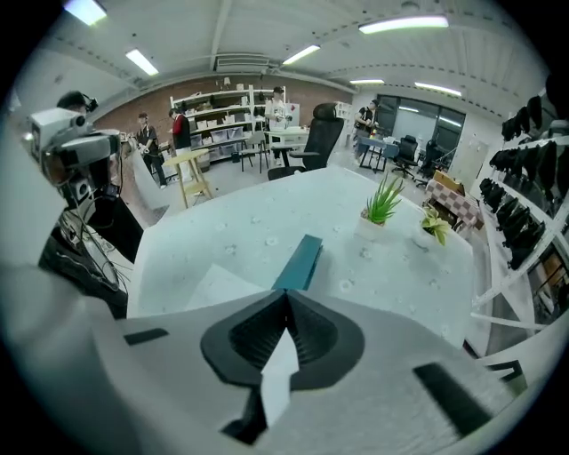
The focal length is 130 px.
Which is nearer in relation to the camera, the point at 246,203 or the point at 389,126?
the point at 246,203

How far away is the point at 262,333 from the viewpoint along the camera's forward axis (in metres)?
0.07

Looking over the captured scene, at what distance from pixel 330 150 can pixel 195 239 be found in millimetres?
1226

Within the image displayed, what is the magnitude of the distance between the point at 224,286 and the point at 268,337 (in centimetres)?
14.0

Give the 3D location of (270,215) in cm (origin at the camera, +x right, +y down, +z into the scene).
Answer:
(-3.8, -1.8, 31.7)

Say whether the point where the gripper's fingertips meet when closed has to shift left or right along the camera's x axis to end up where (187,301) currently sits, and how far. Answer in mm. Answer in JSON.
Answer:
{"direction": "left", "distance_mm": 149}

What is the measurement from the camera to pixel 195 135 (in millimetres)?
2812

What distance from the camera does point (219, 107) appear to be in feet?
8.65

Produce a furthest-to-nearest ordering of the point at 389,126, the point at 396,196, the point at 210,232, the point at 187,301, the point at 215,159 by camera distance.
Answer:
the point at 389,126, the point at 215,159, the point at 396,196, the point at 210,232, the point at 187,301

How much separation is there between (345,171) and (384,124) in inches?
236.56

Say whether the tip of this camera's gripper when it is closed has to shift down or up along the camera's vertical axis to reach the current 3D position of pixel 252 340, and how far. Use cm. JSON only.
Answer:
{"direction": "down", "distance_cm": 2.5}

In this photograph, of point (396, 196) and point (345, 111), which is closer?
point (396, 196)

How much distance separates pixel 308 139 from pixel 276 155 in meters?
1.81

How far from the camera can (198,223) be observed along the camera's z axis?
29.9 centimetres

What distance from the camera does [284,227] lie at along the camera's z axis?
0.942 feet

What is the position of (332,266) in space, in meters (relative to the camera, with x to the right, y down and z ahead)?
(0.079, 0.073, 0.213)

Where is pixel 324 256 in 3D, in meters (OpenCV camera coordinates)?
(0.067, 0.059, 0.229)

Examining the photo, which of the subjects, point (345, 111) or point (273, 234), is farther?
point (345, 111)

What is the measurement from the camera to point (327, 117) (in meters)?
1.01

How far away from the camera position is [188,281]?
188 mm

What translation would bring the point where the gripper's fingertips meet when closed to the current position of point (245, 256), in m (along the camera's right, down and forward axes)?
(-0.066, 0.007, 0.124)

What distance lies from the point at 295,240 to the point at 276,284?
0.429 feet

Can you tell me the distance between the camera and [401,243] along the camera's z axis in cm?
24.0

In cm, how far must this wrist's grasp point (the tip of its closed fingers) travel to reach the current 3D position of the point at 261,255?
13.2

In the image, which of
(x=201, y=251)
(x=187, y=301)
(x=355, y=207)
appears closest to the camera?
(x=187, y=301)

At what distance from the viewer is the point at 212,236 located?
0.27 meters

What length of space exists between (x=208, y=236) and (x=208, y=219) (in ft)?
0.21
